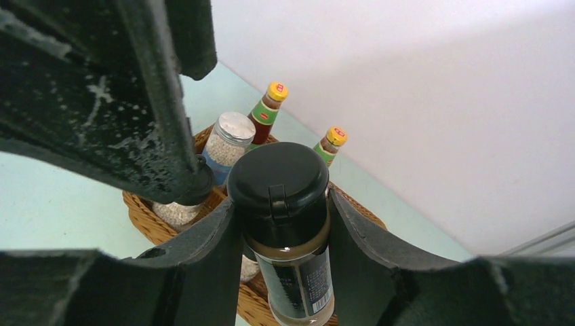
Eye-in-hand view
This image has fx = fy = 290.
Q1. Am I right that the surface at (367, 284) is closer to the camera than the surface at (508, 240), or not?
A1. yes

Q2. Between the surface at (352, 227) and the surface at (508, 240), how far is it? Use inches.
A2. 32

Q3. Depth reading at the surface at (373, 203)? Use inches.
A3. 28

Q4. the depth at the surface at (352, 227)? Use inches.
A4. 4

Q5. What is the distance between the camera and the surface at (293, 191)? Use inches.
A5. 4

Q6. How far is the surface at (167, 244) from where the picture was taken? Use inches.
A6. 3

